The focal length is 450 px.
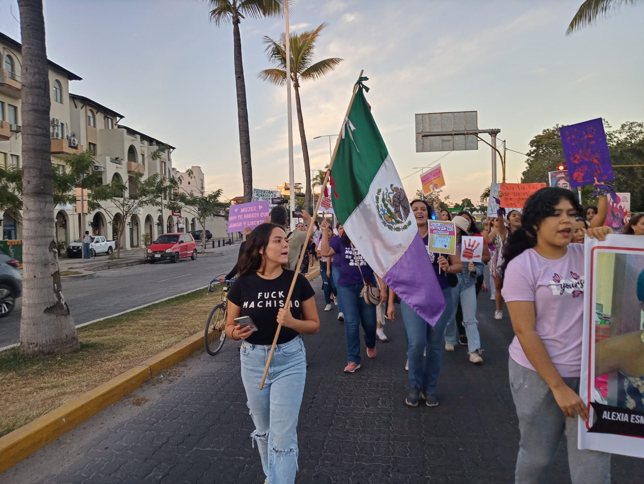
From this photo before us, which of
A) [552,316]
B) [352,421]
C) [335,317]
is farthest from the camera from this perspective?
[335,317]

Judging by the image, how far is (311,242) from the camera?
35.4 feet

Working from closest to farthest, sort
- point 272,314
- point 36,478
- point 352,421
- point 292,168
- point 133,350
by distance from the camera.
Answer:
point 272,314 < point 36,478 < point 352,421 < point 133,350 < point 292,168

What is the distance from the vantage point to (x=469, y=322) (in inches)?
233

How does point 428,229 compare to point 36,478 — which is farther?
point 428,229

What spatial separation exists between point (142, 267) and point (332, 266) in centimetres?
1890

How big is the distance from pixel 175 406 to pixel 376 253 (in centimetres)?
266

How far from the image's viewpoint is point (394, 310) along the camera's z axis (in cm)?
454

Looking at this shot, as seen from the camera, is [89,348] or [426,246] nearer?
[426,246]

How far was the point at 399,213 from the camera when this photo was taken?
12.0 ft

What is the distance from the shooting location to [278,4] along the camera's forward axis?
44.3ft

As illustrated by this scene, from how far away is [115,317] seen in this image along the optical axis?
864cm

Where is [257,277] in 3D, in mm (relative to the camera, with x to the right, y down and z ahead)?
(-407, 222, 2848)

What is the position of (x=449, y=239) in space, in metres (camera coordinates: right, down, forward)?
(1.39, -0.03, 4.93)

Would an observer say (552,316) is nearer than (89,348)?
Yes

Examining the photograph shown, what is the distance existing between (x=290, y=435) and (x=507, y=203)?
340 inches

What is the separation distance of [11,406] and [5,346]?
10.1 ft

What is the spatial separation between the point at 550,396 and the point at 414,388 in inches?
92.2

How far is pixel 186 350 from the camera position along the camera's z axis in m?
6.37

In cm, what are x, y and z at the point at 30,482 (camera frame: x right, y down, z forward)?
(-211, 174, 326)

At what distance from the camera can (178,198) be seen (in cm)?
3812

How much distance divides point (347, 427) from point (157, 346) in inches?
138

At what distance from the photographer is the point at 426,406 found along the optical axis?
174 inches
